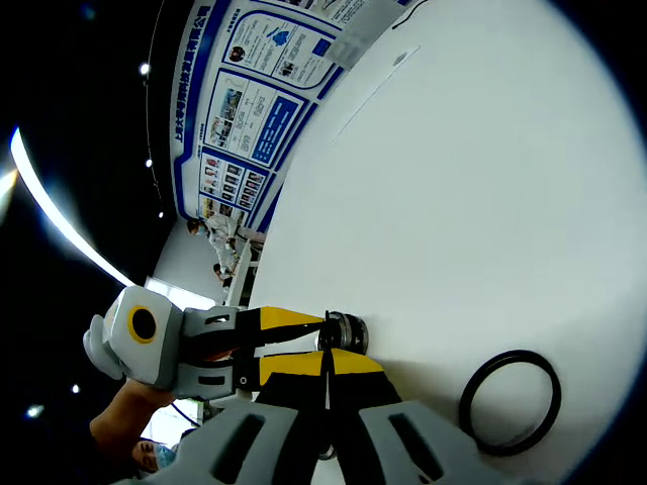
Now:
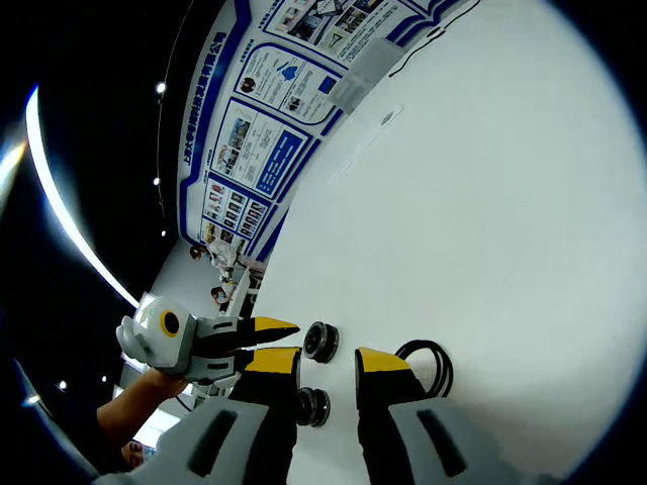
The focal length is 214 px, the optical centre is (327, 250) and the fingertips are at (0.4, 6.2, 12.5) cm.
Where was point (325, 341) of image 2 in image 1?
[351, 340]
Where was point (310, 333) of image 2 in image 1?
[324, 331]
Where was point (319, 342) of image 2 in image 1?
[341, 341]
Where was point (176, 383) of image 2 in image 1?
[165, 395]
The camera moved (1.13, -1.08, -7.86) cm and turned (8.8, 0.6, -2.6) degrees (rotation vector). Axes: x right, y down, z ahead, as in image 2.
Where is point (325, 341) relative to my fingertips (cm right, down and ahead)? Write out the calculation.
Match in image 1: (351, 340)
Lens distortion: small
With the camera's turn undone = (351, 340) rotated by (-8.8, -0.6, 2.6) degrees = (345, 383)
Disparity in y = 383 - 341 = 42 px
Pixels from centre = 383 - 250 = 133 px
Depth = (focal length × move down - pixels from centre × move ahead) / disparity = (214 × (-1.08) - 133 × (-7.86)) / 42 = (-231.12 - (-1045.38)) / 42 = 814.26 / 42 = 19.4 cm
Right of the camera ≈ -0.2 cm
Down from the camera ≈ 8.9 cm
Offset = (right, down, depth) - fingertips = (-0.2, 8.9, 19.4) - (0.4, 6.2, 12.5) = (-0.6, 2.7, 6.9) cm
Between the fingers? no
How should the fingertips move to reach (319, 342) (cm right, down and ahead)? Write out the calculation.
Match in image 1: (341, 341)
Lens distortion: small
With the camera's turn undone = (341, 341) rotated by (-8.8, -0.6, 2.6) degrees = (335, 383)
Disparity in y = 383 - 342 = 41 px
Pixels from centre = 383 - 250 = 133 px
Depth = (focal length × move down - pixels from centre × move ahead) / disparity = (214 × (-1.08) - 133 × (-7.86)) / 41 = (-231.12 - (-1045.38)) / 41 = 814.26 / 41 = 19.9 cm
Right of the camera ≈ -0.8 cm
Down from the camera ≈ 9.2 cm
Offset = (right, down, depth) - fingertips = (-0.8, 9.2, 19.9) - (0.4, 6.2, 12.5) = (-1.2, 3.0, 7.4) cm
Between the fingers? no
